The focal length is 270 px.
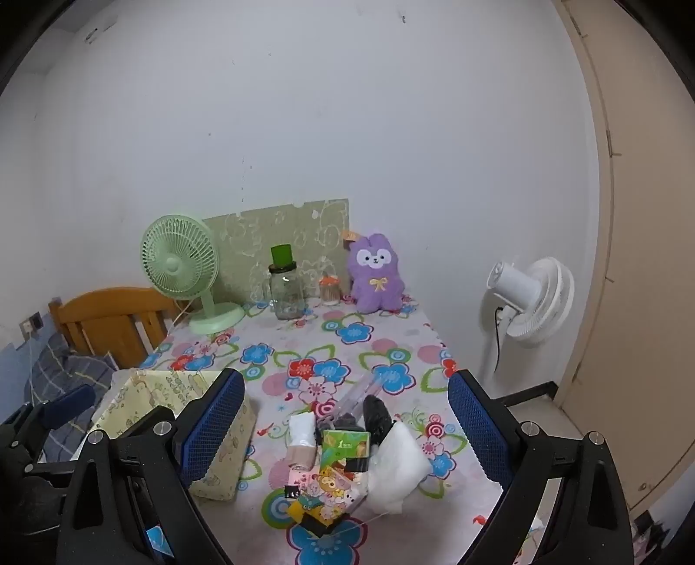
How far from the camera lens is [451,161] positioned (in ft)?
2.229

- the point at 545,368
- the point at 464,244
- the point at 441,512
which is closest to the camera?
the point at 441,512

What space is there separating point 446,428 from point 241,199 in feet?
2.445

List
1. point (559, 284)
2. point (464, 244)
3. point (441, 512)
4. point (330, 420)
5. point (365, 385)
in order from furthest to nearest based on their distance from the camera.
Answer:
1. point (464, 244)
2. point (559, 284)
3. point (365, 385)
4. point (330, 420)
5. point (441, 512)

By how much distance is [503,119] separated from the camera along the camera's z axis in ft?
2.016

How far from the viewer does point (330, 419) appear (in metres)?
0.358

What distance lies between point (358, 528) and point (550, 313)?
0.666 meters

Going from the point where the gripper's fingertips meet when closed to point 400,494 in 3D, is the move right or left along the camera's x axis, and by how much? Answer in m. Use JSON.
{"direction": "right", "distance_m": 0.055}

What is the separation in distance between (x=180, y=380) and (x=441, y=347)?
47.5 cm

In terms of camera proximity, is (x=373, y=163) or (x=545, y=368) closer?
(x=373, y=163)

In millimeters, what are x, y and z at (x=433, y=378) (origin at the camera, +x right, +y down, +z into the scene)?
(151, 139, 430)

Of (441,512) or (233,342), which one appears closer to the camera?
(441,512)

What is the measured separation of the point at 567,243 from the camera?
78.4 centimetres

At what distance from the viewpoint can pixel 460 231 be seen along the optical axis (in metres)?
0.766

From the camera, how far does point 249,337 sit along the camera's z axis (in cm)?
62.3

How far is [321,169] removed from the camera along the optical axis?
0.683m

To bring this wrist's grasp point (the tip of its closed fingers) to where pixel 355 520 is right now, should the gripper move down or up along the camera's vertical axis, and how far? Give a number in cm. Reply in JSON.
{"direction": "down", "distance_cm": 20.6}

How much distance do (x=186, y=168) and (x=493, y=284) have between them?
38.54 inches

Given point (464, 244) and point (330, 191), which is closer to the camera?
point (330, 191)

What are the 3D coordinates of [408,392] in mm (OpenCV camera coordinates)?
(102, 153, 409)

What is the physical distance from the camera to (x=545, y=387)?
1.095 m

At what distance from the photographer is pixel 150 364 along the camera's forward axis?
51.5 centimetres

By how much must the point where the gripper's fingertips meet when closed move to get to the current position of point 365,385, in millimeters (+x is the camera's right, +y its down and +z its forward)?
(30, 101, 276)

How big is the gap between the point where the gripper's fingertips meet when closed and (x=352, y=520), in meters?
0.225

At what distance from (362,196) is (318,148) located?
0.188 metres

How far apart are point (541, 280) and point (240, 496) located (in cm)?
86.9

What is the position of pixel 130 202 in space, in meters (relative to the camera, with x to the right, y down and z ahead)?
(-0.737, -0.328, 0.654)
